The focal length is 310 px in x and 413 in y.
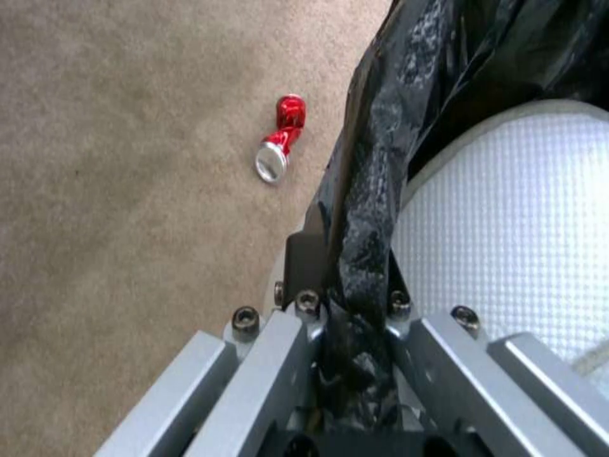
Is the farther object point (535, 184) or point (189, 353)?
point (535, 184)

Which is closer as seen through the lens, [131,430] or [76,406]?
[131,430]

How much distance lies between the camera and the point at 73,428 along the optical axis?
0.333 m

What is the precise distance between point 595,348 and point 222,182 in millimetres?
451

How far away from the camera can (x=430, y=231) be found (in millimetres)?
175

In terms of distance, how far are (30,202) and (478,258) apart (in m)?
0.485

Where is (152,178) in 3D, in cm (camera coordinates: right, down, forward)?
(-22.0, -5.1, 45.1)

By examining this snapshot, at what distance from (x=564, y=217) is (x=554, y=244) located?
0.011 metres

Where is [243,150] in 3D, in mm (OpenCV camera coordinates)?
(-102, -96, 529)

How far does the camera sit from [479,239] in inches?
6.56

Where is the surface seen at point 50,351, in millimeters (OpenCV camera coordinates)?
(-284, 107, 346)

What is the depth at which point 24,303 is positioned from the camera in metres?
0.351

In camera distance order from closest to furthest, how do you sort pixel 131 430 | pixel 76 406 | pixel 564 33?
pixel 131 430 → pixel 564 33 → pixel 76 406

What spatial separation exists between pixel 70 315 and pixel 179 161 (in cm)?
20.8

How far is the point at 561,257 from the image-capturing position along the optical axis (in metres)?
0.155

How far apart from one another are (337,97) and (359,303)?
593mm

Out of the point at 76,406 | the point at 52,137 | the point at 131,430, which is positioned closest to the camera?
the point at 131,430

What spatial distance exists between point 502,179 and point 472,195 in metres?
0.016

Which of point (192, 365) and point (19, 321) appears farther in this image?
point (19, 321)

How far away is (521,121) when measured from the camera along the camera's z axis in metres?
0.166

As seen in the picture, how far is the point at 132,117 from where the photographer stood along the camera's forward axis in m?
0.468

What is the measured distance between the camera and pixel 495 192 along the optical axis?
167mm

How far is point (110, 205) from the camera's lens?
1.369 feet
